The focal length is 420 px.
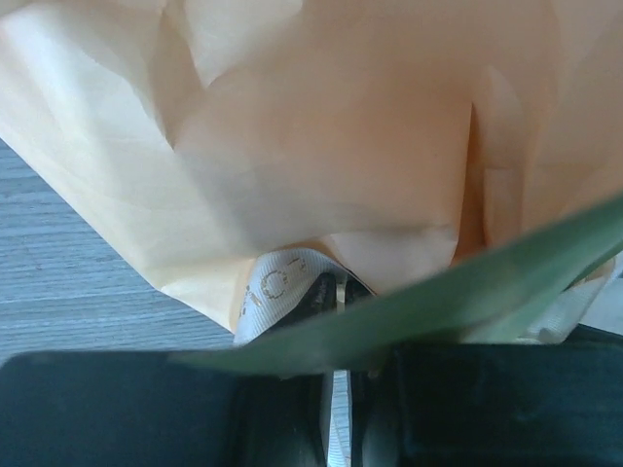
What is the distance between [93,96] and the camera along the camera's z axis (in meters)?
0.12

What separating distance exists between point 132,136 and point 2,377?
10.0cm

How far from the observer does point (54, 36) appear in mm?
117

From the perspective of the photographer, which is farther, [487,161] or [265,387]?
[487,161]

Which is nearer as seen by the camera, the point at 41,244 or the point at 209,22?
the point at 209,22

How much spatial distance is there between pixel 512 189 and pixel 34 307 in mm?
178

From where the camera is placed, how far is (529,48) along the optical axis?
0.13 m

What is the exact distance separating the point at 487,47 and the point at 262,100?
3.00 inches

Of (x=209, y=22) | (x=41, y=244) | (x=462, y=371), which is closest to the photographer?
(x=462, y=371)

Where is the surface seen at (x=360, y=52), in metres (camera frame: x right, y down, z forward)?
(0.016, -0.057, 0.132)

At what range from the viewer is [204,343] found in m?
0.17

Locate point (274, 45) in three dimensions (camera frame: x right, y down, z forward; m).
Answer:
(-0.011, -0.057, 0.127)

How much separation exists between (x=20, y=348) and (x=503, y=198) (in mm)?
186

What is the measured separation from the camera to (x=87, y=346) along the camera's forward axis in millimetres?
170

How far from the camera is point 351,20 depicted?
0.13 meters

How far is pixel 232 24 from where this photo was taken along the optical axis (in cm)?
12.5

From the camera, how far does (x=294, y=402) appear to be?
1.87 inches

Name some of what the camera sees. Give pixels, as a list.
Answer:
- orange paper (322, 126)
